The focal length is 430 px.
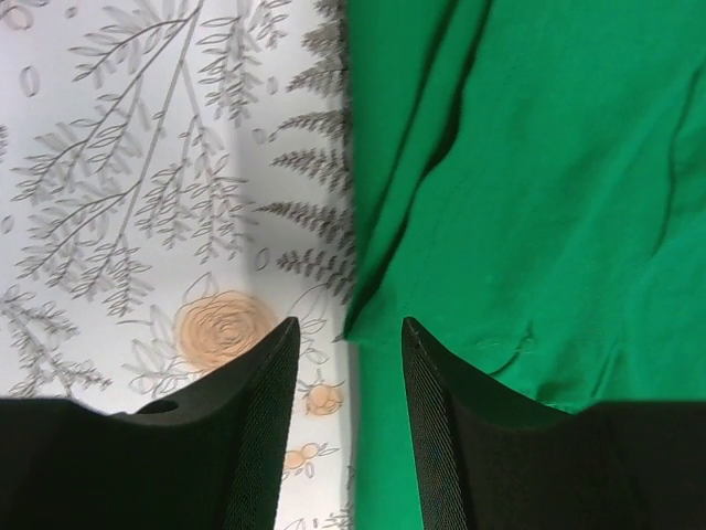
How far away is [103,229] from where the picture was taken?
0.149m

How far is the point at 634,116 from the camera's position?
155 millimetres

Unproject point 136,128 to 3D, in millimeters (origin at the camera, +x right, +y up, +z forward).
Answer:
(-70, 46, 139)

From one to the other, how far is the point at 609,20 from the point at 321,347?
6.31 inches

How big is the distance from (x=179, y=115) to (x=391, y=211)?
0.252ft

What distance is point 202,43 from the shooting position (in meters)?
0.134

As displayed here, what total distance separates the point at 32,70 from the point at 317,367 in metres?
0.146

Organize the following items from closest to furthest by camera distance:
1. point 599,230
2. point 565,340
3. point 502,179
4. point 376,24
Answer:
point 376,24
point 502,179
point 599,230
point 565,340

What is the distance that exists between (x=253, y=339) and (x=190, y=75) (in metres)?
0.101

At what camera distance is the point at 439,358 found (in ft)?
0.338

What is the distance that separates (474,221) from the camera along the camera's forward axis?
0.160 m

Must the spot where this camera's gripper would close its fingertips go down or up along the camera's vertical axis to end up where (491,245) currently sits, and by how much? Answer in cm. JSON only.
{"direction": "up", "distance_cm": 2.8}

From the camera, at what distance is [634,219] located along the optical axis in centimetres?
18.6

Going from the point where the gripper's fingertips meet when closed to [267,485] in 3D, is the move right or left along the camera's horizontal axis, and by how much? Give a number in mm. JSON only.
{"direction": "left", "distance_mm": 18}

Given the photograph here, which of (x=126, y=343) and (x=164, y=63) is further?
(x=126, y=343)

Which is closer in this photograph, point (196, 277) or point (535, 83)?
point (535, 83)

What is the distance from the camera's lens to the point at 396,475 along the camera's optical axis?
21.0 cm

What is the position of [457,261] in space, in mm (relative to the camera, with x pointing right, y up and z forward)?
(40, 3, 165)

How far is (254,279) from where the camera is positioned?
17.0 cm

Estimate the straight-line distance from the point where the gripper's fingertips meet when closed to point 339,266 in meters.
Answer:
0.034

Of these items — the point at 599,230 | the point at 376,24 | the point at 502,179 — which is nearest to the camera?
the point at 376,24

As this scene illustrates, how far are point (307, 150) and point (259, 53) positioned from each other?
3.4cm

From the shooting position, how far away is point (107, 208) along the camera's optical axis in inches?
5.79

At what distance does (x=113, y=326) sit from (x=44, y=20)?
10.2cm

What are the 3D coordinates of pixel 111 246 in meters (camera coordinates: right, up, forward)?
(-0.086, 0.008, 0.153)

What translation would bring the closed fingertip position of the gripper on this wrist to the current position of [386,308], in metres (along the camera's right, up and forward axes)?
(0.014, 0.004, 0.018)
